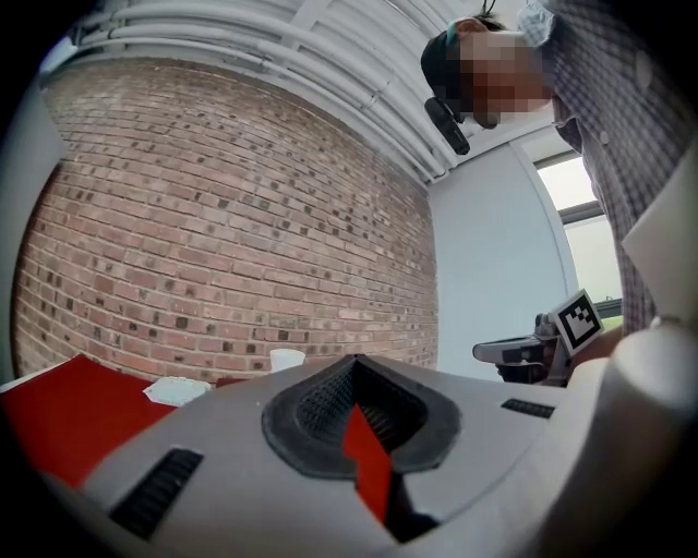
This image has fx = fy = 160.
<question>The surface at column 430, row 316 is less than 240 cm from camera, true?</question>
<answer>Yes.</answer>
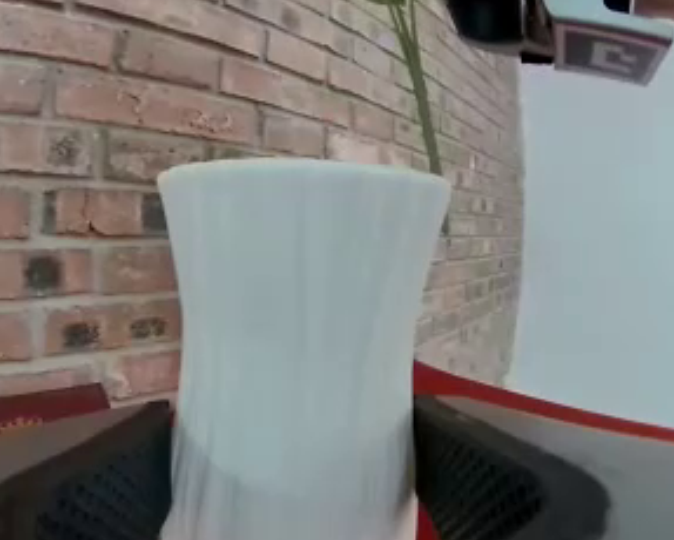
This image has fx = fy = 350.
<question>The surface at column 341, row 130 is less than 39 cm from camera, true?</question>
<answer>No.</answer>
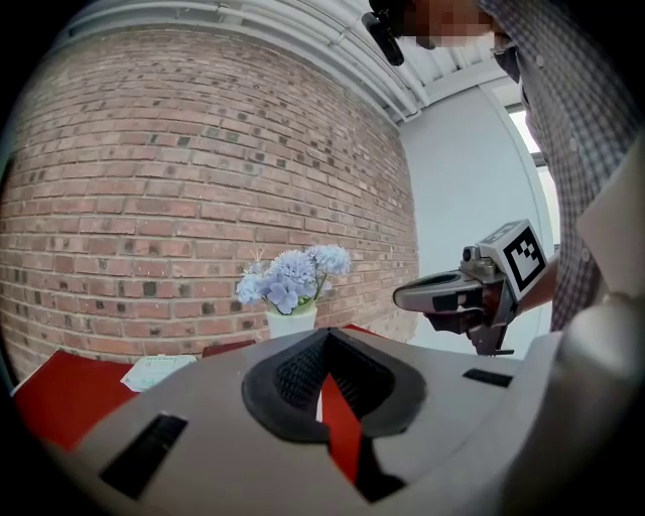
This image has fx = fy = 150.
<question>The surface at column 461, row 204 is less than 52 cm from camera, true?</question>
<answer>No.</answer>
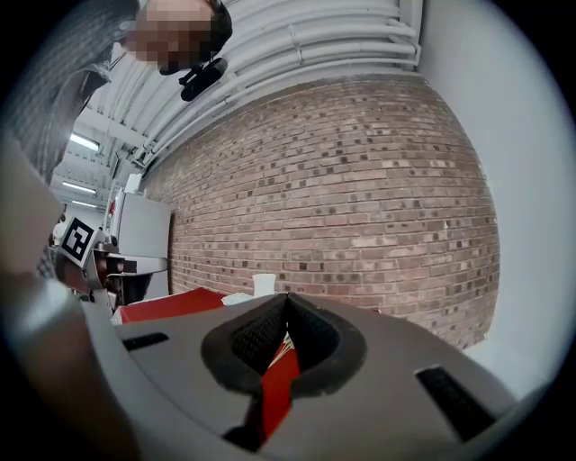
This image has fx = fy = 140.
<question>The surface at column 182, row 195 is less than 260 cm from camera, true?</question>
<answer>Yes.</answer>
